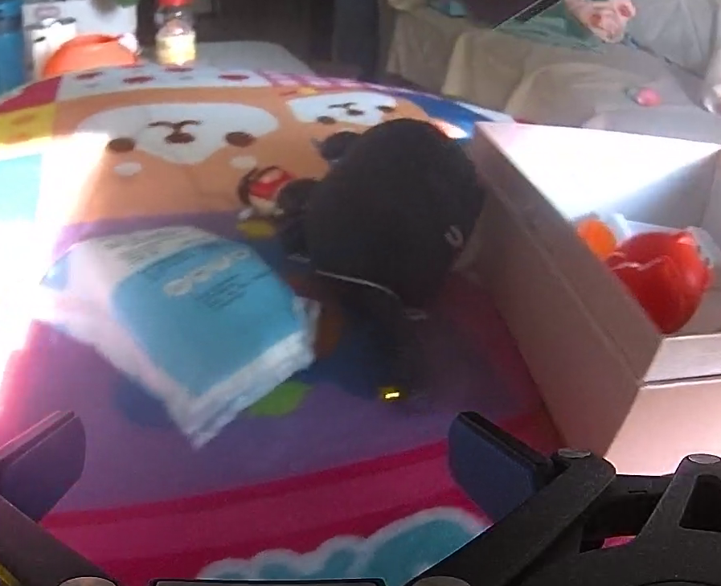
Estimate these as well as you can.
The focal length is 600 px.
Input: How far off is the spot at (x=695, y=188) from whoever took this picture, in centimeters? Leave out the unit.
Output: 36.1
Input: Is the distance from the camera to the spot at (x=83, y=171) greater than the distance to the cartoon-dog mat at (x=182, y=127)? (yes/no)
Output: No
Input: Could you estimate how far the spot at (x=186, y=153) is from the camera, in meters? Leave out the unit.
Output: 0.393
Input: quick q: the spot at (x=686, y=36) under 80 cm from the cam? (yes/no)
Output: No
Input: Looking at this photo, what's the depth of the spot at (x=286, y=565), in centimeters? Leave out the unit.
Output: 17.0
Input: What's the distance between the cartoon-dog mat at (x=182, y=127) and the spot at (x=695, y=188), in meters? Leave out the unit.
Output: 0.370
